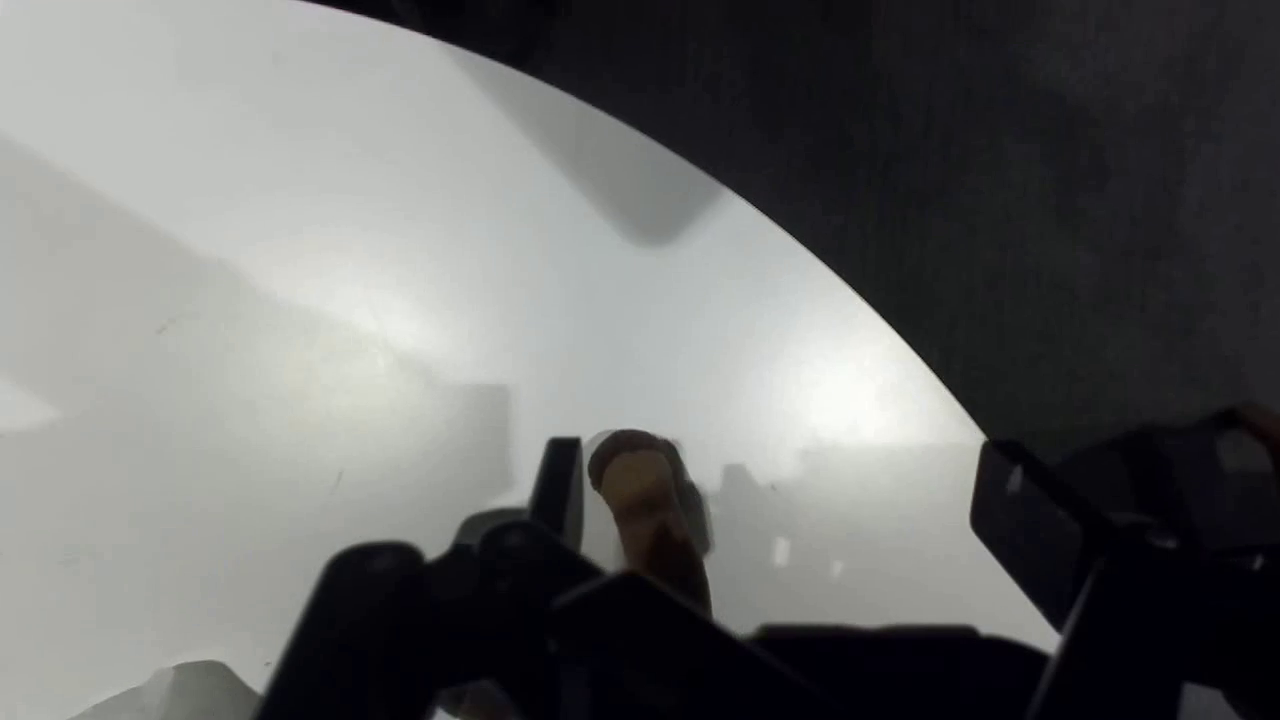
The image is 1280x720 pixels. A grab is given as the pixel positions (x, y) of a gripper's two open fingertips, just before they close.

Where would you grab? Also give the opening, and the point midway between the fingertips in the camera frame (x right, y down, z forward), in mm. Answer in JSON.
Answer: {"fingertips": [[559, 532], [731, 492]], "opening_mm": 66, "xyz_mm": [1, 56, 274]}

